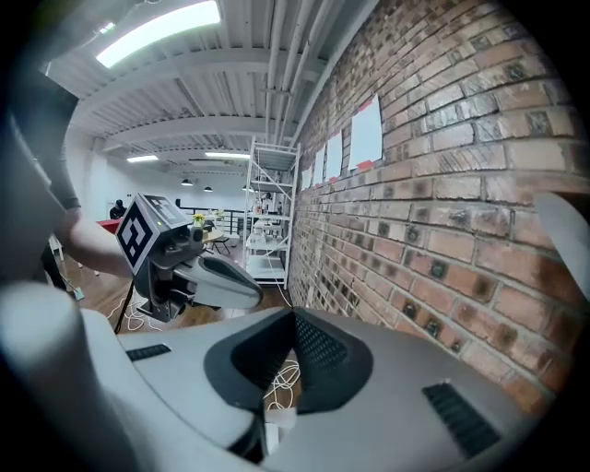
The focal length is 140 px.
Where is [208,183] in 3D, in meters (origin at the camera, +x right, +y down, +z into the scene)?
(-2.796, -1.664, 4.033)

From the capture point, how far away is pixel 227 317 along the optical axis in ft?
4.011

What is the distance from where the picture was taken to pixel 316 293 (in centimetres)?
88.9

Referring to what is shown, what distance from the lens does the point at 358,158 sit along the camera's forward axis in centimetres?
54.0

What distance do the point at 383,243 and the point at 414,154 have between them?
284 mm

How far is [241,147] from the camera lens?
3419 millimetres

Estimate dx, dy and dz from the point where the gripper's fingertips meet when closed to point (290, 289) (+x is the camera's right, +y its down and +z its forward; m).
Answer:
(-0.029, 0.642, 1.563)

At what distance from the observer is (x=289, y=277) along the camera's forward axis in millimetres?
1827

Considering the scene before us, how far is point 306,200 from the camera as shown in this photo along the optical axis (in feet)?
4.304

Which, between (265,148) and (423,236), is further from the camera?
(265,148)

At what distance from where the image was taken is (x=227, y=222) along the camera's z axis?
164.56 inches

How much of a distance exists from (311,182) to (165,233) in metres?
1.208

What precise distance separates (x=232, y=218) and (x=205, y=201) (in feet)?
3.831

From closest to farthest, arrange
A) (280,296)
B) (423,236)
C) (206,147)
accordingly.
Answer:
(423,236) → (280,296) → (206,147)

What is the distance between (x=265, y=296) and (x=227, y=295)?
1749 millimetres

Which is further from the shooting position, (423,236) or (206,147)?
(206,147)

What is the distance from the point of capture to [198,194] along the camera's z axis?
403.6 cm

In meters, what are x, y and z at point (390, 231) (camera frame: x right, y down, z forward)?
(0.297, -0.008, 0.379)

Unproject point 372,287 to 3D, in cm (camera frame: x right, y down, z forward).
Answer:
(27.3, 18.2, 42.6)

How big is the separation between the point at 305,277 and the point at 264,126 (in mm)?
2941

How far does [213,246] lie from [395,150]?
352.3cm

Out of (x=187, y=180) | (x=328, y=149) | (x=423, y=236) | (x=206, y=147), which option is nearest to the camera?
(x=423, y=236)

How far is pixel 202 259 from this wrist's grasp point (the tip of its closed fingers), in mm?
129

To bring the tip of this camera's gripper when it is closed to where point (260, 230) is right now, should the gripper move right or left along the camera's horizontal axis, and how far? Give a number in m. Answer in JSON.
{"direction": "left", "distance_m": 0.465}

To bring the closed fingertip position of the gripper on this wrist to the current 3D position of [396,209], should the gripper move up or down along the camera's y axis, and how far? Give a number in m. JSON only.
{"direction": "up", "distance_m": 0.126}

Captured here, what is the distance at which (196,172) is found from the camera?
386.2 cm

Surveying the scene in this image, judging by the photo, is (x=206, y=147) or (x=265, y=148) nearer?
(x=265, y=148)
